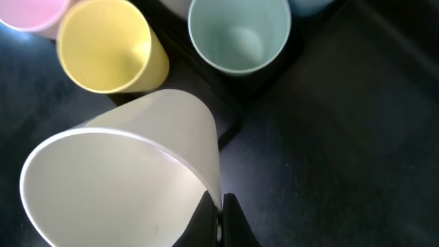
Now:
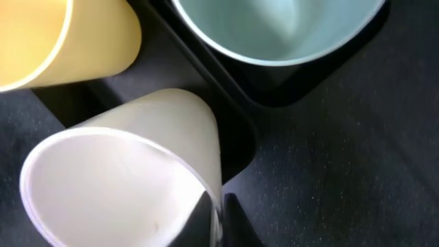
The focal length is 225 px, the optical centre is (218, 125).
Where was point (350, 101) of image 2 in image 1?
[304, 95]
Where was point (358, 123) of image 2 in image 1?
[311, 109]
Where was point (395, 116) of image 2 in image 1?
[335, 103]
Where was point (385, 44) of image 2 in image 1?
[320, 58]
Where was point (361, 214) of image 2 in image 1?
[324, 174]
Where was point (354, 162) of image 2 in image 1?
[313, 137]
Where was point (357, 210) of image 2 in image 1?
[321, 171]
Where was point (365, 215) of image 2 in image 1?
[327, 174]
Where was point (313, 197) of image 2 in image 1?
[288, 164]
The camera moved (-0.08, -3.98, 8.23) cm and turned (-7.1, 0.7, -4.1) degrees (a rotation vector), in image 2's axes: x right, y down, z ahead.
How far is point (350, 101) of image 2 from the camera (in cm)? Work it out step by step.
In image 1: (304, 95)
Lens distortion: small
Corrected for the turn = (304, 95) rotated by (7.1, -0.7, 4.1) degrees = (306, 73)
Disparity in x = 306 - 350 = -44 px
Pixels from centre = 306 - 218 = 88 px
Depth = (focal length * move right - pixels from centre * move ahead) / disparity = (225 * (-0.08) - 88 * 8.23) / (-44) = (-18 - 724.24) / (-44) = -742.24 / (-44) = 16.9 cm
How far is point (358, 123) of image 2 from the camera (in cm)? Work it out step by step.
In image 1: (311, 109)
Lens distortion: small
Corrected for the turn = (311, 109) rotated by (7.1, -0.7, 4.1) degrees = (311, 87)
Disparity in x = 311 - 358 = -47 px
Pixels from centre = 311 - 218 = 93 px
Depth = (focal length * move right - pixels from centre * move ahead) / disparity = (225 * (-0.08) - 93 * 8.23) / (-47) = (-18 - 765.39) / (-47) = -783.39 / (-47) = 16.7 cm
